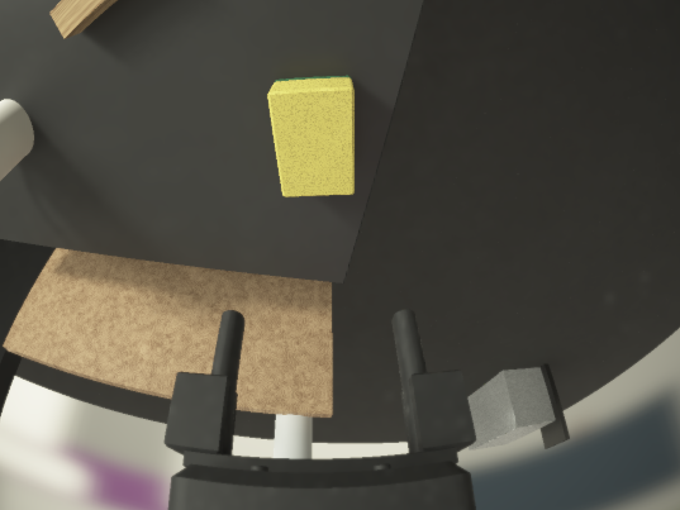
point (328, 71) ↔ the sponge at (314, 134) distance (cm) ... 6
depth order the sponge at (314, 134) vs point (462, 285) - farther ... point (462, 285)
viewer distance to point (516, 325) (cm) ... 176
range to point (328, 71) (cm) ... 25
